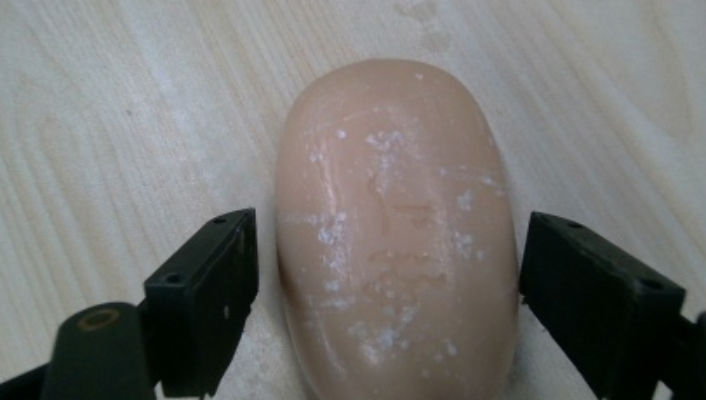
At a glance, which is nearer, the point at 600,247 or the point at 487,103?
the point at 600,247

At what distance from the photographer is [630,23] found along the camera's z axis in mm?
113

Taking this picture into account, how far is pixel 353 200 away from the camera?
0.074 meters

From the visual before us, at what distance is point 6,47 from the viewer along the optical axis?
116mm

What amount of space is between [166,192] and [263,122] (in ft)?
0.118

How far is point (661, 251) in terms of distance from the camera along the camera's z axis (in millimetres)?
109

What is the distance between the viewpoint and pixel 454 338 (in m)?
0.071

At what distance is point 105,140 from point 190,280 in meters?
0.079

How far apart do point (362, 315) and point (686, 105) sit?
116mm

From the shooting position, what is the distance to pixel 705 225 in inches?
4.29

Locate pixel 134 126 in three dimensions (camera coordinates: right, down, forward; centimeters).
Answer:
(-6.6, -2.2, 11.4)

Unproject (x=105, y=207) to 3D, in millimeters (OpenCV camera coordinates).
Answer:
(-74, 2, 113)

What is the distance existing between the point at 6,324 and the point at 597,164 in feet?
0.595

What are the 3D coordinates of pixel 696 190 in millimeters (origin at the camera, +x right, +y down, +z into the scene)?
(100, -3, 110)

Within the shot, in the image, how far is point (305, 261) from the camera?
75 millimetres

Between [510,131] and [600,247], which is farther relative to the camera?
[510,131]

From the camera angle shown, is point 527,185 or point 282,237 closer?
point 282,237

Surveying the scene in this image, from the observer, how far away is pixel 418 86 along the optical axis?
9.4cm

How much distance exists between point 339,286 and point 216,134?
0.220 ft

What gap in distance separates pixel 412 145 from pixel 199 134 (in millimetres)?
70

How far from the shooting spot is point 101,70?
4.55 inches
